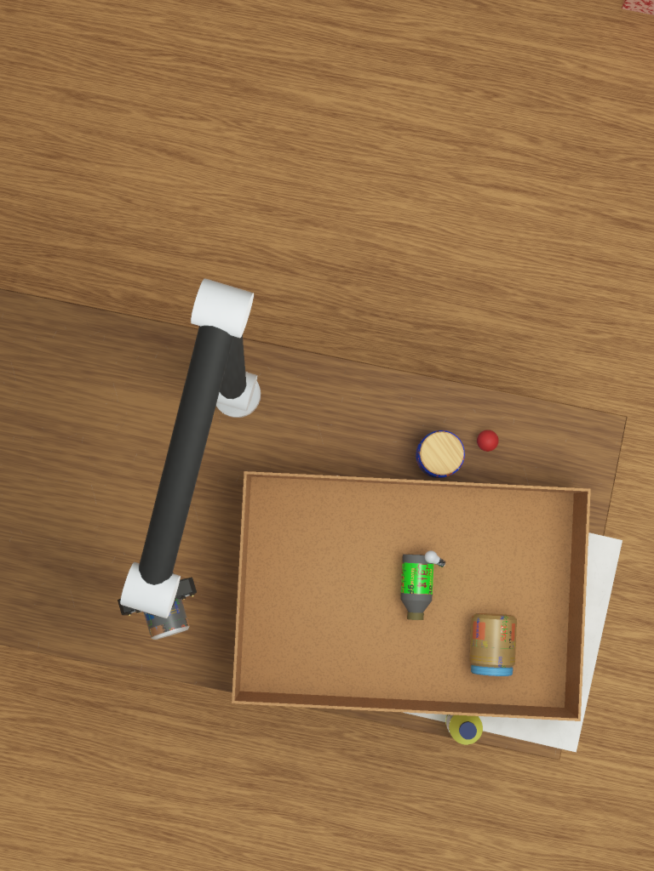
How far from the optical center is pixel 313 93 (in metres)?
3.946

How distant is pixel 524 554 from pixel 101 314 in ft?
2.932

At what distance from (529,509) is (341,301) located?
104.8 centimetres

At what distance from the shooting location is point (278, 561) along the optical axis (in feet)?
9.948

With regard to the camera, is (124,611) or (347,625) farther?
(347,625)

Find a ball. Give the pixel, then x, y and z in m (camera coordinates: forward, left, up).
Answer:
[487, 441], at (3.008, -0.291, -0.010)

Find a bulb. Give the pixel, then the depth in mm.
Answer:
(434, 559), 2961 mm

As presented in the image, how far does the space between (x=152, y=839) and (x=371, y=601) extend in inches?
45.30

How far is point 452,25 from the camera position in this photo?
3954mm

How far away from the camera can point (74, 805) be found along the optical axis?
385.9 centimetres

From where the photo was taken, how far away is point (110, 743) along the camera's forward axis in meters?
3.867

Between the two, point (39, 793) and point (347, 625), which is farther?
point (39, 793)

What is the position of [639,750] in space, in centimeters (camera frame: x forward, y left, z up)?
(386.3, -72.8, -73.4)

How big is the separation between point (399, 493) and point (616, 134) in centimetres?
133.8

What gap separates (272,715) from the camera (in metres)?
3.869

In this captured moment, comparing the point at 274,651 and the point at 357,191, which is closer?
the point at 274,651

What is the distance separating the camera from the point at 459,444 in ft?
9.684

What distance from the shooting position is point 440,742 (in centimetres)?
386.5

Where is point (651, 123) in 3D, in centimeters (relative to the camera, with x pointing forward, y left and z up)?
(394.0, -76.9, 74.1)
